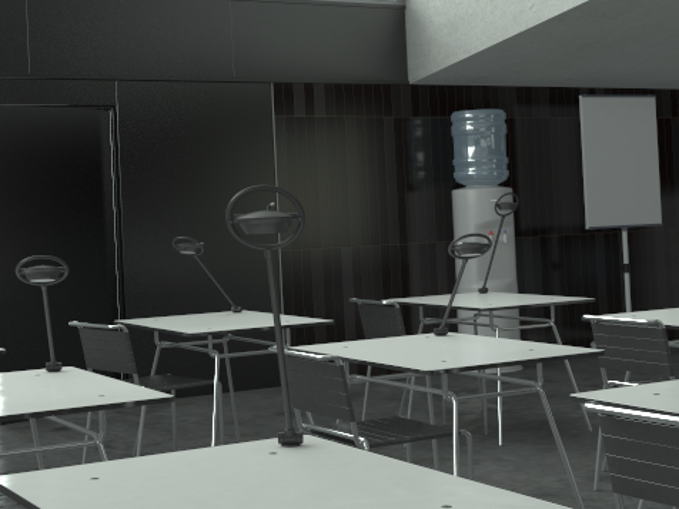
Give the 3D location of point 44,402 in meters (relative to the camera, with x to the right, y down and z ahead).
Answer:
(-0.79, 0.40, 3.41)

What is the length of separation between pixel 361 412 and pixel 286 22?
270 centimetres

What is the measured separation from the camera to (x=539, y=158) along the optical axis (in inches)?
367

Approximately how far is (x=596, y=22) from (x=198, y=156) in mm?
2585

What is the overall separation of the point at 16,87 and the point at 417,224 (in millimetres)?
2925

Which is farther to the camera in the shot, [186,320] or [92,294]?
[92,294]

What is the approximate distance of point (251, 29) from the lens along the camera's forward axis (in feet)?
26.6

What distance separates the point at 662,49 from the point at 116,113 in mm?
3709

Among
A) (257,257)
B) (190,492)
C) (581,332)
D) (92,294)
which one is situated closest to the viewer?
(190,492)

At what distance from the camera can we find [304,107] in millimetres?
8299

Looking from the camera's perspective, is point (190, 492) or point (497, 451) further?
point (497, 451)

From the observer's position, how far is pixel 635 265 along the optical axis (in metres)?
9.80

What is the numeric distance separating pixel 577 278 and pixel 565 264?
0.51ft

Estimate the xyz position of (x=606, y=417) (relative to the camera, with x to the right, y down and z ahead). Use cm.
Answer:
(59, 36, 285)

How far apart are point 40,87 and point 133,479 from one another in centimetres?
540

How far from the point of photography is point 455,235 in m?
8.66

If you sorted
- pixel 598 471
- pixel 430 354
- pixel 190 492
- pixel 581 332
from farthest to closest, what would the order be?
pixel 581 332 > pixel 598 471 > pixel 430 354 > pixel 190 492

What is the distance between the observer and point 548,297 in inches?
256

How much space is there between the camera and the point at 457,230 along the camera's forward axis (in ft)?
28.3

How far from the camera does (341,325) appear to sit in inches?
333

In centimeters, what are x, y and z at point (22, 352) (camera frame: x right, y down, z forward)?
(-181, 56, 719)

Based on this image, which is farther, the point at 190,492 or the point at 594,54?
the point at 594,54

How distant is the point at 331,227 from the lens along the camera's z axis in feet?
27.6
